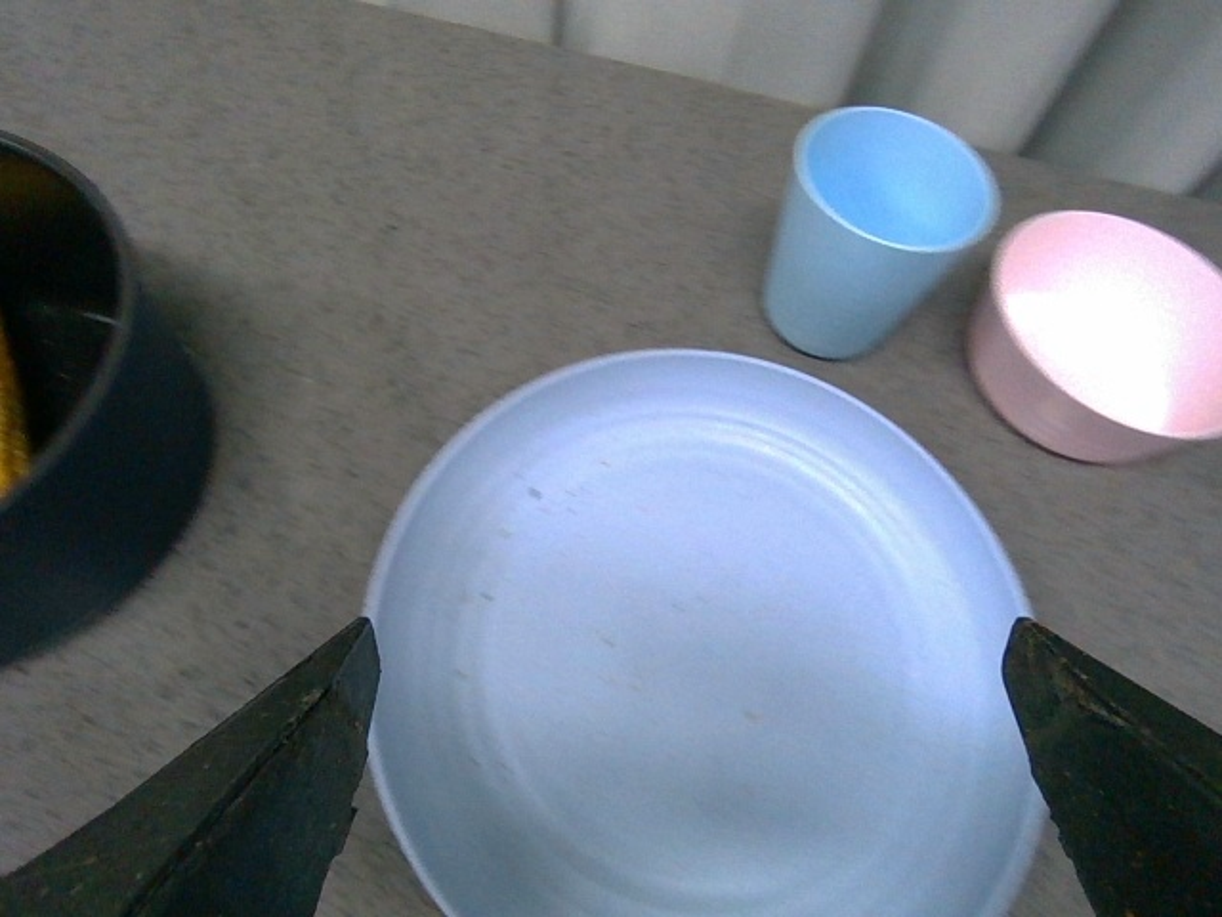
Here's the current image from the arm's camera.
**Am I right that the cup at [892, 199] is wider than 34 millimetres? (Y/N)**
Y.

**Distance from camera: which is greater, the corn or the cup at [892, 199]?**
The cup.

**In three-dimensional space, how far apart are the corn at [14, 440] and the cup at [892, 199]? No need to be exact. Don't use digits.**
Three hundred forty-four millimetres.

